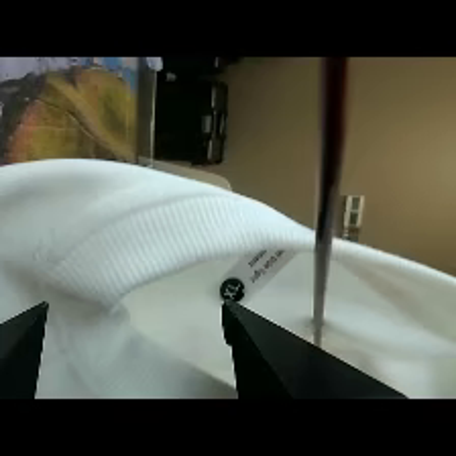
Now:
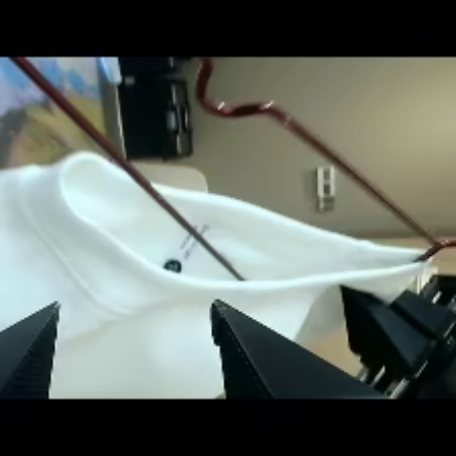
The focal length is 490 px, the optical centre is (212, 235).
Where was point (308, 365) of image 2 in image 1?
on the gripper
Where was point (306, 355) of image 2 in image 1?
on the gripper
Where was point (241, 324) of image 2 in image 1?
on the gripper
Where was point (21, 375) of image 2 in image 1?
on the gripper
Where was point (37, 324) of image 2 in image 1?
on the gripper
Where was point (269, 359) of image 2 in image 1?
on the gripper
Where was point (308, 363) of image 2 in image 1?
on the gripper
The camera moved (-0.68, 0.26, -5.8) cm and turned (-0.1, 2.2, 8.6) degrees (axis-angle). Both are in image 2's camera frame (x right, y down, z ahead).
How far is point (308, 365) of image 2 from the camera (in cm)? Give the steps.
In image 1: it moves with the camera, so can't triangulate
Depth by eye: about 11.4 cm
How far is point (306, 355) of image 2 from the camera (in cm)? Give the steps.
In image 1: it moves with the camera, so can't triangulate
Depth by eye: about 12.0 cm
